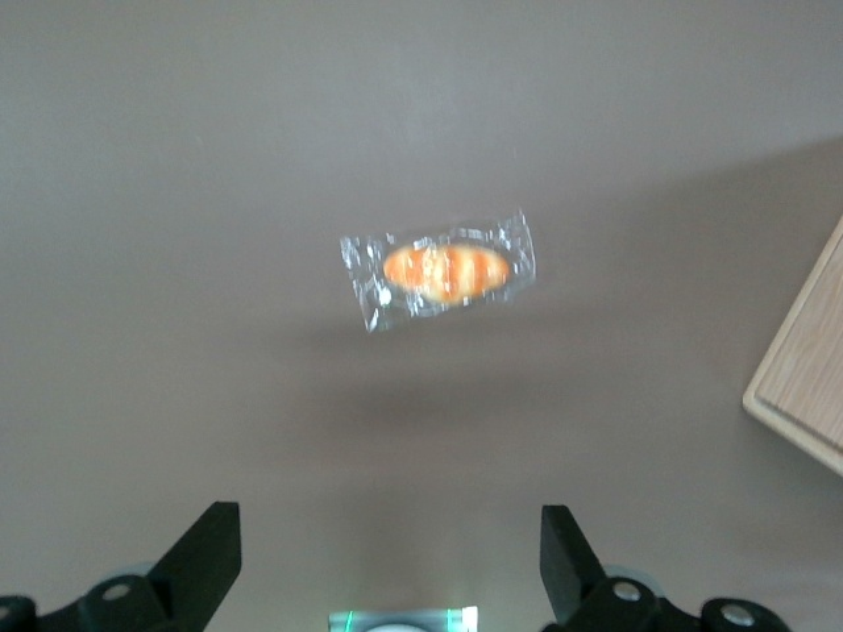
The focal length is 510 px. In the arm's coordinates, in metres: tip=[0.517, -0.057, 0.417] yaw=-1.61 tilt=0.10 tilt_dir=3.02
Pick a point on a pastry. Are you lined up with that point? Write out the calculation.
Pastry: at (443, 266)
Spot straight below the gripper: (414, 274)
Offset right in the picture: about 0.030 m
Offset up in the picture: about 0.008 m
Picture right, in the arm's axes = (cos(yaw), sin(yaw)) = (cos(-1.61), sin(-1.61)) = (-0.039, -0.999)
Picture up, in the arm's axes = (-sin(yaw), cos(yaw)) = (0.999, -0.039)
Move = offset right * picture right + offset up * picture up = 0.030 * (-0.039, -0.999) + 0.008 * (0.999, -0.039) = (0.007, -0.030) m
New position = tip + move = (0.517, -0.057) + (0.007, -0.030) = (0.524, -0.087) m
Length of the move = sqrt(0.007^2 + (-0.030)^2) = 0.031 m
Lined up (within 0.02 m)? 0.031 >= 0.02, so no
